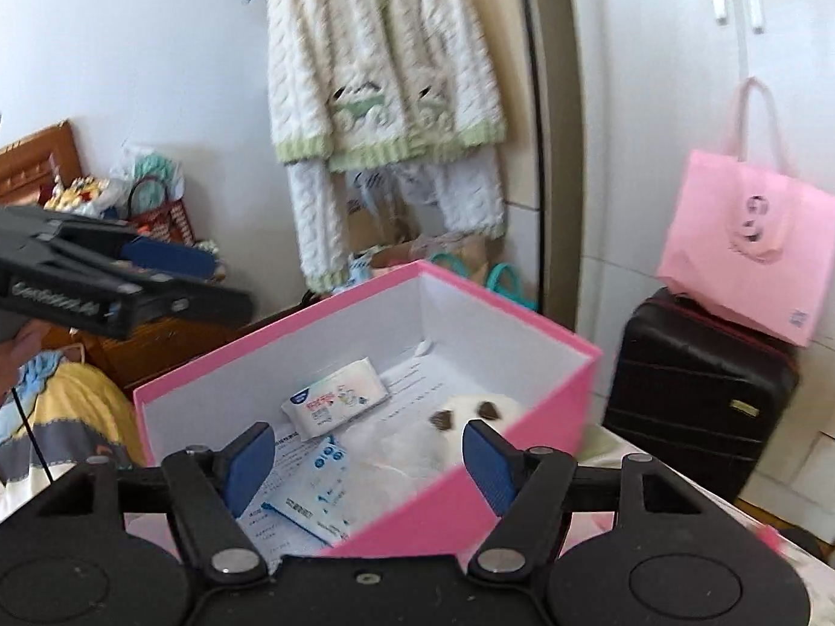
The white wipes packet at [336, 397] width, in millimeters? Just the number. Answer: 45
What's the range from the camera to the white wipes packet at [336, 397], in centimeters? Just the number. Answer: 40
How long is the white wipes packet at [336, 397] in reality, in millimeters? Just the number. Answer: 91
